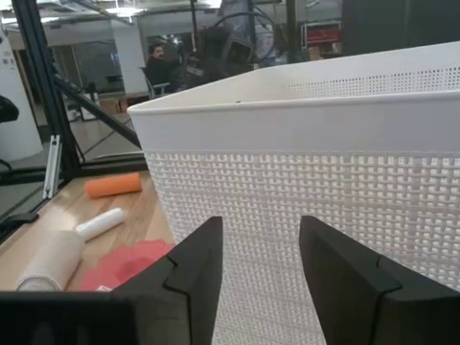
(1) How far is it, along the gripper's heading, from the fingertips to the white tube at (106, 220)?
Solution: Approximately 0.342 m.
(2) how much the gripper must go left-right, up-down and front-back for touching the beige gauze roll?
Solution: It needs 0.223 m to the left, 0.173 m down and 0.207 m forward.
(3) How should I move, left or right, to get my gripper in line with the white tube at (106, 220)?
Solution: The white tube at (106, 220)? left.
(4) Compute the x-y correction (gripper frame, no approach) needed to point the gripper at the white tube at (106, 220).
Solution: Aligning the claw with the white tube at (106, 220) in the gripper frame takes 0.212 m to the left and 0.189 m down.
